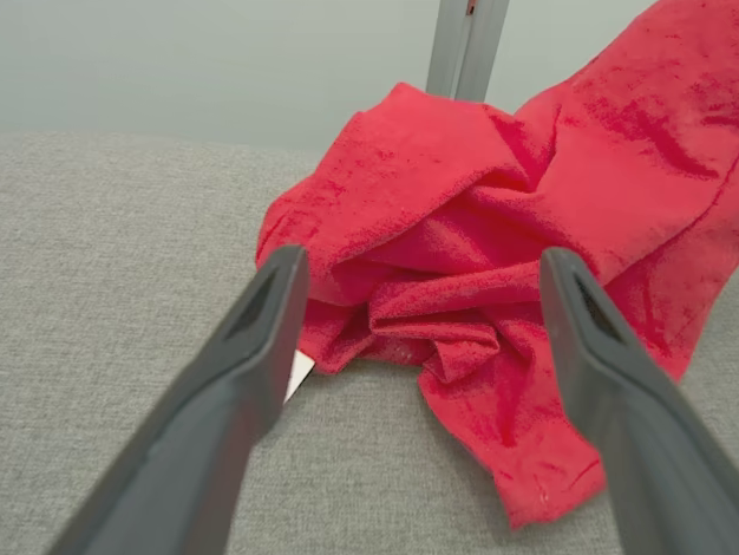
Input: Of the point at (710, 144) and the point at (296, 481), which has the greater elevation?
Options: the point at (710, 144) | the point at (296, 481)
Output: the point at (710, 144)
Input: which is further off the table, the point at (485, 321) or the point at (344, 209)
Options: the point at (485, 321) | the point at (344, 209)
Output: the point at (344, 209)
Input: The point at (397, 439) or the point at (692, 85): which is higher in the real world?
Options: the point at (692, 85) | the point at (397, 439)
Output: the point at (692, 85)
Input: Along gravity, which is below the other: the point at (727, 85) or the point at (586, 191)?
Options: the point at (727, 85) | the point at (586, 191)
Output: the point at (586, 191)
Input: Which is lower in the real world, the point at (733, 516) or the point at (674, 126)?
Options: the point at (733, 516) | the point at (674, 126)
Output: the point at (674, 126)
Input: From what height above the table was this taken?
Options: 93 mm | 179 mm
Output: 179 mm
